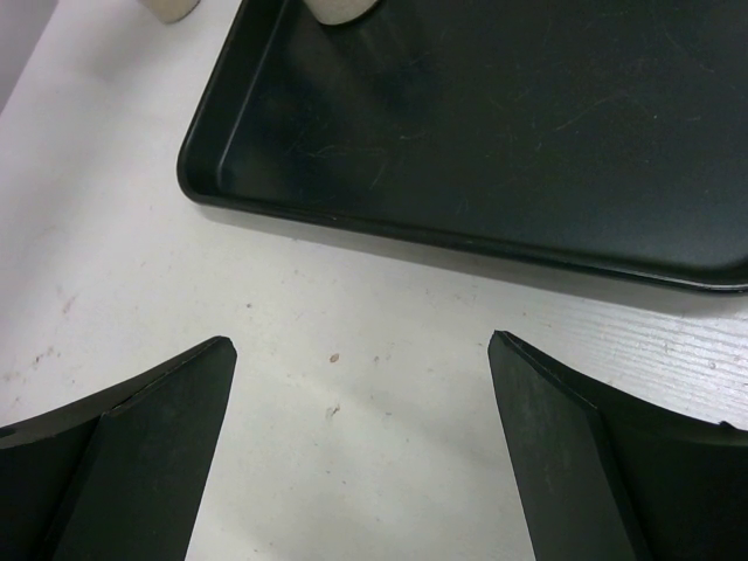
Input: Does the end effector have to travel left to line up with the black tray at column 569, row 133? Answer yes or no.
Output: No.
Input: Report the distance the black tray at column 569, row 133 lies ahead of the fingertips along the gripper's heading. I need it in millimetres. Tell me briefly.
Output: 116 mm along the approach axis.
